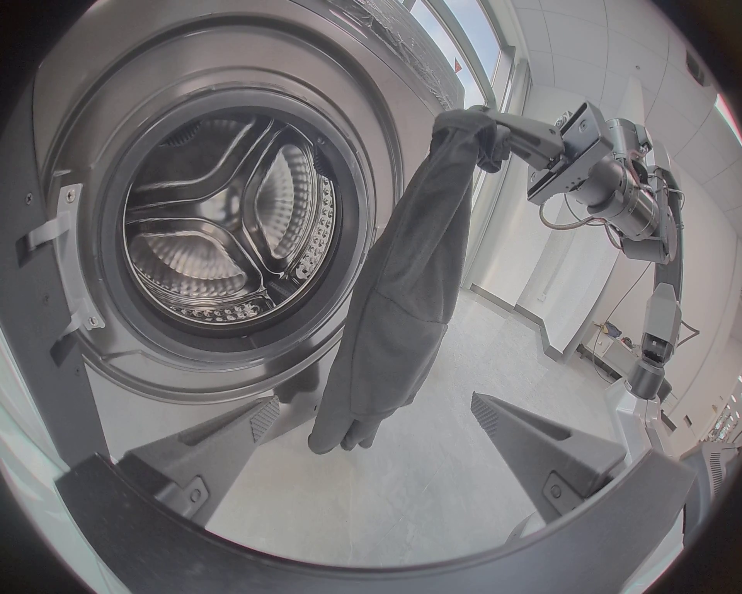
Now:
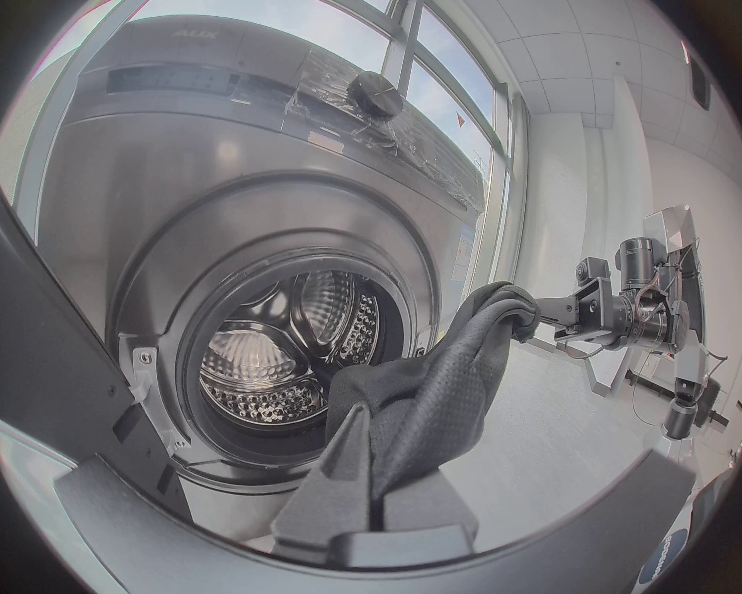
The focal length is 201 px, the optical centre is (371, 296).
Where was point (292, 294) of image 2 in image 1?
[245, 196]
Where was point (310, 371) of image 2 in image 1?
[262, 288]
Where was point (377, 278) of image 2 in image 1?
[332, 137]
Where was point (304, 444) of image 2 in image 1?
[242, 346]
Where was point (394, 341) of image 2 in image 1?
[348, 237]
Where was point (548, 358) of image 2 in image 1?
[505, 317]
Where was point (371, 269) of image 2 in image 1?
[327, 125]
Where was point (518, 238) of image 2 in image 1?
[495, 196]
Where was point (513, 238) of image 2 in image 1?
[489, 195]
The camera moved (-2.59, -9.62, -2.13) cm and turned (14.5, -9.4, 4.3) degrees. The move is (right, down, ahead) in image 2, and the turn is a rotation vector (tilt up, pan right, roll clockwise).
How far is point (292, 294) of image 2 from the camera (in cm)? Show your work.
Same point in image 1: (245, 196)
Lens distortion: too large to triangulate
Estimated depth ≈ 47.4 cm
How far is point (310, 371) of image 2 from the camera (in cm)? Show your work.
Same point in image 1: (262, 288)
Lens distortion: too large to triangulate
Estimated depth ≈ 58.0 cm
